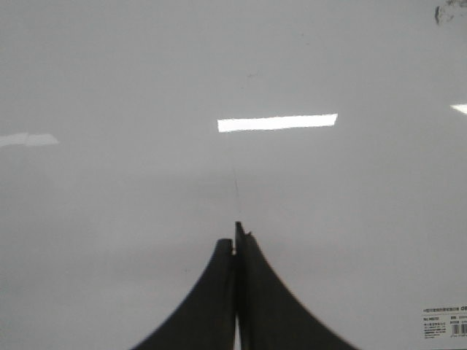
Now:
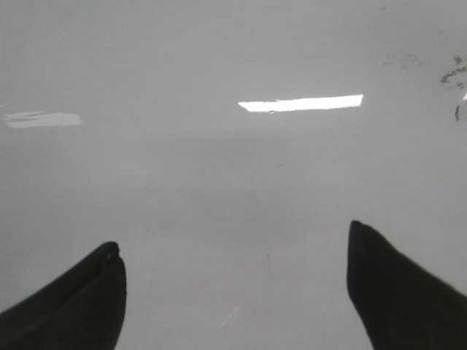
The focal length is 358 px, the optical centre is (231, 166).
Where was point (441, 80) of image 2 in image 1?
out of view
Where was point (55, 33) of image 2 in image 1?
out of view
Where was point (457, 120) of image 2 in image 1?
[438, 23]
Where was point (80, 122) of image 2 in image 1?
[23, 35]
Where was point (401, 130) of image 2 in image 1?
[379, 33]
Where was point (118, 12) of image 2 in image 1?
out of view
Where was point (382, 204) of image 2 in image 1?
[361, 114]
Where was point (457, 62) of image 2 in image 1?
out of view
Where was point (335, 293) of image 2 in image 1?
[311, 215]
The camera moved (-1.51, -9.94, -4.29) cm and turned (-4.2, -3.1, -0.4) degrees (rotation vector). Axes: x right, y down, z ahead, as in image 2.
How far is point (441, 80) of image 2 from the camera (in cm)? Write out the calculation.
In image 1: out of view, so can't triangulate
Estimated depth ≈ 32.6 cm
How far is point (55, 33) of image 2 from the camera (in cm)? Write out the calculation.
In image 1: out of view, so can't triangulate
Estimated depth ≈ 36.9 cm
